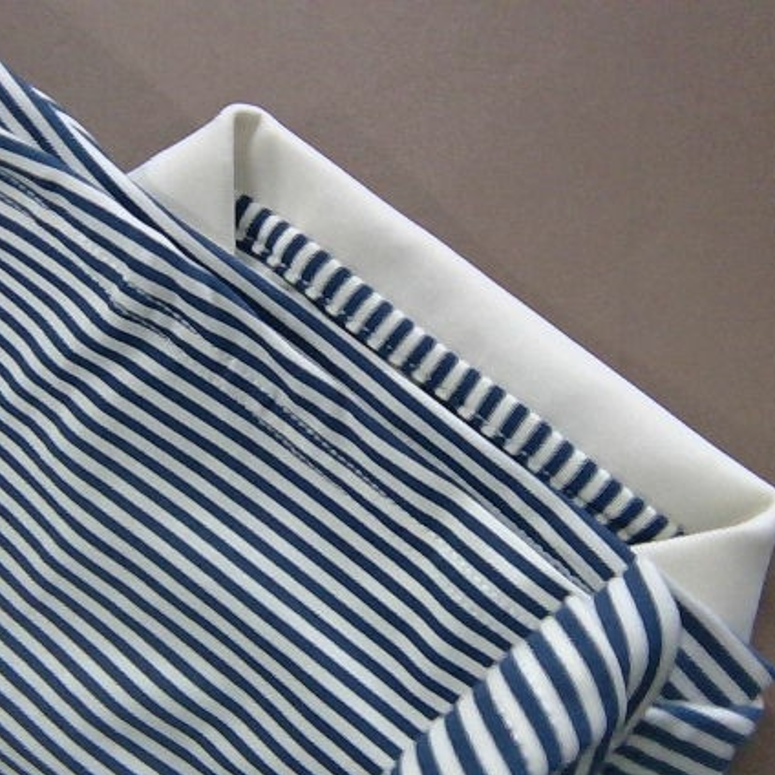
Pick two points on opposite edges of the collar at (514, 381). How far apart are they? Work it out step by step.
Physical size ~ 17.1 cm
Edge pixels: (187, 138), (766, 569)
Size in pixels = sqrt((766 - 187)**2 + (569 - 138)**2) = 722 px
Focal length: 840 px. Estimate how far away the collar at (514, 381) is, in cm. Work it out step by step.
Distance from the camera = focal length * physical size / size in pixels = 840 * 17.1 / 722 = 19.9 cm
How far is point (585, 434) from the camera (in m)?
0.199
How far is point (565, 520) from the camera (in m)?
0.198
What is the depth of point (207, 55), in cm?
21.6
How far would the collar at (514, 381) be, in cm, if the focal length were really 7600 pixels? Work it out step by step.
Distance from the camera = focal length * physical size / size in pixels = 7600 * 17.1 / 722 = 180.0 cm
